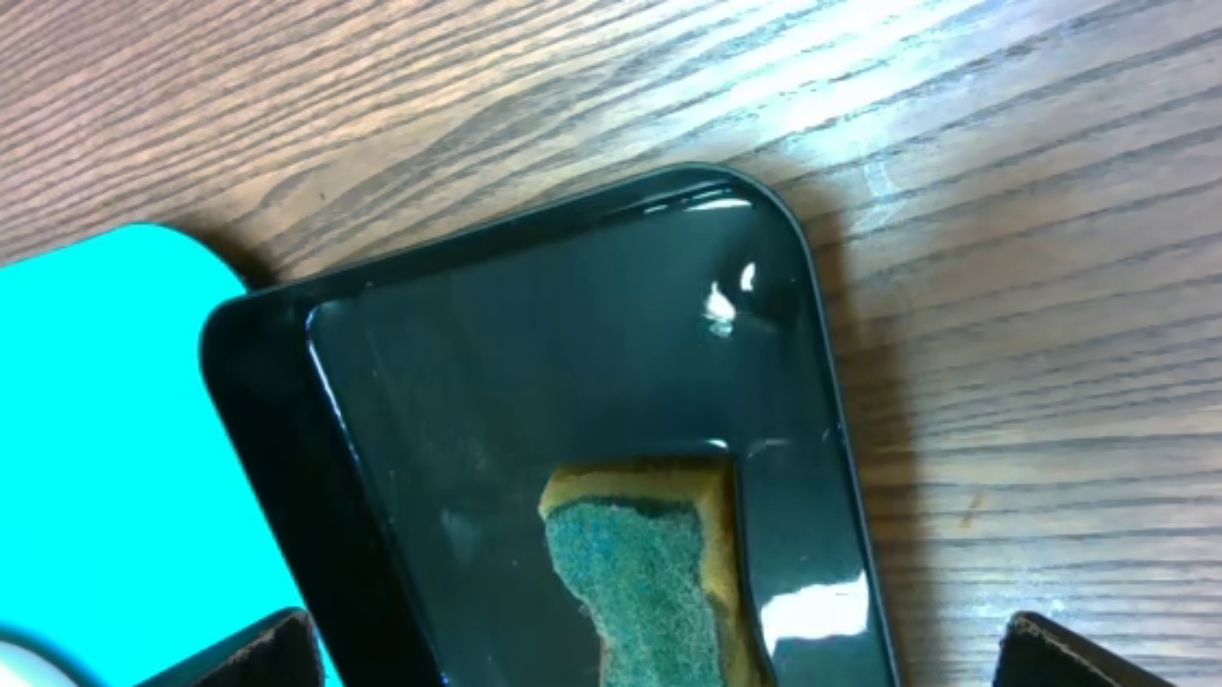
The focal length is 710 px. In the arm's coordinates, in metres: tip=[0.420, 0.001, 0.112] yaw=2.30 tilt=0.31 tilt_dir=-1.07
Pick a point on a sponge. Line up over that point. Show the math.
Sponge: at (657, 622)
Where the gripper would land: (779, 378)
Gap right in the picture ≈ -0.026 m
Gap up in the picture ≈ -0.067 m
Picture right, in the arm's axes = (cos(yaw), sin(yaw)) = (cos(2.30), sin(2.30)) = (-0.666, 0.746)
Picture up, in the arm's axes = (-sin(yaw), cos(yaw)) = (-0.746, -0.666)
Move = gap right × picture right + gap up × picture up = -0.026 × (-0.666, 0.746) + (-0.067) × (-0.746, -0.666) = (0.067, 0.025) m
Target = tip + move = (0.420, 0.001) + (0.067, 0.025) = (0.487, 0.026) m
Distance to move = √(0.067² + 0.025²) = 0.072 m
Lined up before moving (within 0.02 m)? 0.072 ≥ 0.02, so no
